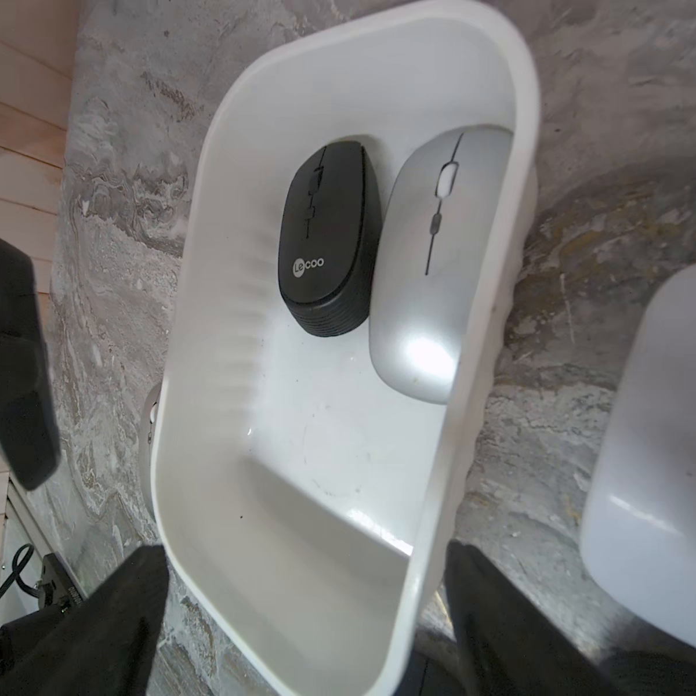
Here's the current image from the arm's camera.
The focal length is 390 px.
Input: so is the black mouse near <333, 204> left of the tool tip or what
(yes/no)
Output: No
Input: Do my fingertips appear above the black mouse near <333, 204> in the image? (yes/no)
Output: No
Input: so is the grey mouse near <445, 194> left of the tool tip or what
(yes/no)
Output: No
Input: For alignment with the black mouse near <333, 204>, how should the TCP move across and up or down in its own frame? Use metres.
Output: 0.011 metres to the right, then 0.058 metres up
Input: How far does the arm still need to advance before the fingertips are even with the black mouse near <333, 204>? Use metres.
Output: Approximately 0.143 metres
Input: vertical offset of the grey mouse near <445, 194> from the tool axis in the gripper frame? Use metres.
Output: 0.067 metres up
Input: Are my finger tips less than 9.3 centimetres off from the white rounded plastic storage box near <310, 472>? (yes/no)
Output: No
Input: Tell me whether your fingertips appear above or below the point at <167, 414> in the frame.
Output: Below
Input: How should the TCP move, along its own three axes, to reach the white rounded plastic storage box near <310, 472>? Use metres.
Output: 0.001 metres to the left, then 0.080 metres down, then 0.113 metres forward
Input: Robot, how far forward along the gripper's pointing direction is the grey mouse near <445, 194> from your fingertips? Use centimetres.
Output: Approximately 11.0 centimetres
